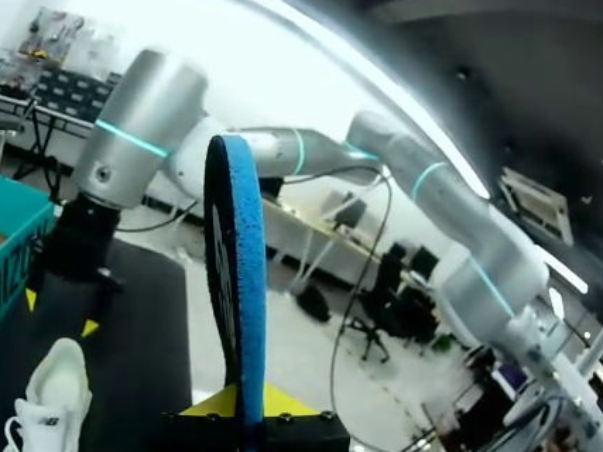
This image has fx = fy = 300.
Q1. the depth at the point at 451,423?
(A) 96.5 cm
(B) 17.7 cm
(C) 54.9 cm
(D) 31.2 cm
A1. A

Q2. How far into the scene is the point at 23,109, counting from the camera?
(A) 76.0 cm
(B) 167.0 cm
(C) 34.6 cm
A2. B

Q3. Tell me whether the point at 463,367 is closer to the camera than the point at 98,173.
(A) Yes
(B) No
A3. B

Q4. Which is the more faraway one, the point at 328,387 or the point at 132,329?
(A) the point at 132,329
(B) the point at 328,387
A4. B

Q5. Quick one: depth of the point at 40,355?
(A) 63.1 cm
(B) 31.3 cm
(C) 127.1 cm
A5. B

Q6. If you measured straight from the point at 40,355 to the point at 132,329 with a ruler, what would you get?
(A) 21.6 cm
(B) 132.2 cm
(C) 72.2 cm
(D) 39.5 cm
A6. A

Q7. What's the distance between the point at 451,423 and the point at 23,109?
(A) 241.8 cm
(B) 377.2 cm
(C) 588.4 cm
A7. B

